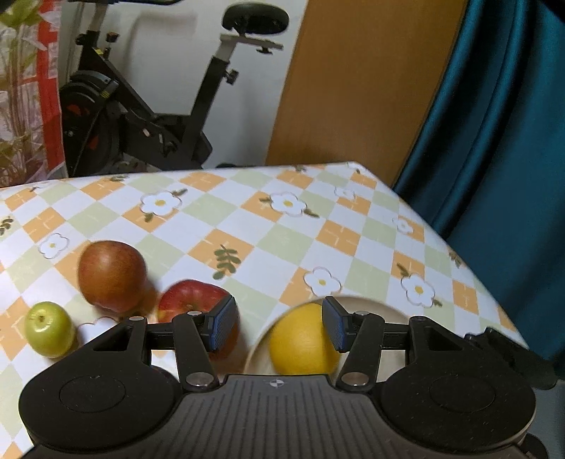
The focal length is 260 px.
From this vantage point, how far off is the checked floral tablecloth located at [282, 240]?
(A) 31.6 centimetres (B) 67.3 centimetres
A
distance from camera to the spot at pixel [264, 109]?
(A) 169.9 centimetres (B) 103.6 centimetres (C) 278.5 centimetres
B
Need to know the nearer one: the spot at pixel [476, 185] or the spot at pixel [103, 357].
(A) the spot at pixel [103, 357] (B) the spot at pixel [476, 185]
A
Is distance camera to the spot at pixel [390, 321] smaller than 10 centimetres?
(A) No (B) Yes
A
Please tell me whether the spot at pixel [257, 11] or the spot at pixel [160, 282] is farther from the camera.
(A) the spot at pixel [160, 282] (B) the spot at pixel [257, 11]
B
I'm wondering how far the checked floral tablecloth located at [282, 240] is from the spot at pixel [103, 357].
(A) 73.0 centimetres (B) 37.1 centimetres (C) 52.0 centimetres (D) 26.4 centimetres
D
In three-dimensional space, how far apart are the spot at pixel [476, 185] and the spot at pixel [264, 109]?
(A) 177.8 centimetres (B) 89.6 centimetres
B
